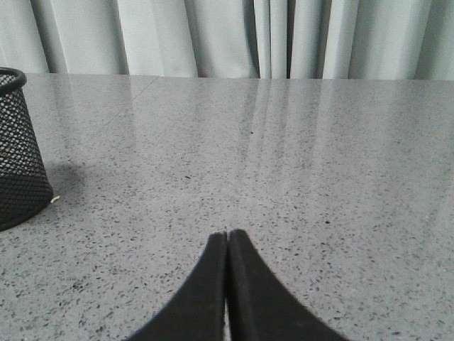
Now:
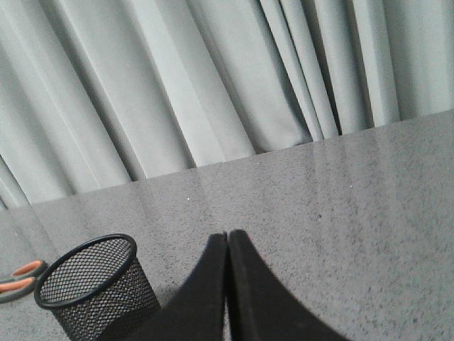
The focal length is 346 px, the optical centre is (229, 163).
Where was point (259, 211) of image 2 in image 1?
[189, 119]
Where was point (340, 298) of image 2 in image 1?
[254, 196]
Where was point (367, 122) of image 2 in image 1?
[316, 74]
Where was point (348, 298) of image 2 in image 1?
[262, 197]
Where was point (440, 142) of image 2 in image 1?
[381, 100]
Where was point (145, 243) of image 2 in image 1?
[46, 124]
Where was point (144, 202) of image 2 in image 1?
[58, 91]
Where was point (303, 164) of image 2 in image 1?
[246, 93]
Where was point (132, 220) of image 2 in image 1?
[37, 103]
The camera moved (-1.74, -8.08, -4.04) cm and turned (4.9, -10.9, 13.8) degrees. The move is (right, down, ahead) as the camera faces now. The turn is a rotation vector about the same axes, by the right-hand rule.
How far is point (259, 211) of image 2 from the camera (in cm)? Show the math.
Same point in image 1: (189, 119)
Lens distortion: small
Without the rotation = (189, 119) rotated by (-4.9, 10.9, -13.8) degrees = (249, 152)
Shift in y = 152 - 211 = -59 px
Pixels from centre = 152 - 163 = -11 px
Depth = (focal length * move down - pixels from centre * move ahead) / shift = (346 * (-8.08) - (-11) * (-4.04)) / (-59) = (-2795.68 - 44.44) / (-59) = -2840.12 / (-59) = 48.1 cm
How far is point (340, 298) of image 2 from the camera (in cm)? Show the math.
Same point in image 1: (254, 196)
Lens distortion: small
Without the rotation = (254, 196) rotated by (-4.9, 10.9, -13.8) degrees = (333, 212)
Shift in y = 212 - 298 = -86 px
Pixels from centre = 212 - 163 = 49 px
Depth = (focal length * move down - pixels from centre * move ahead) / shift = (346 * (-8.08) - 49 * (-4.04)) / (-86) = (-2795.68 - (-197.96)) / (-86) = -2597.72 / (-86) = 30.2 cm
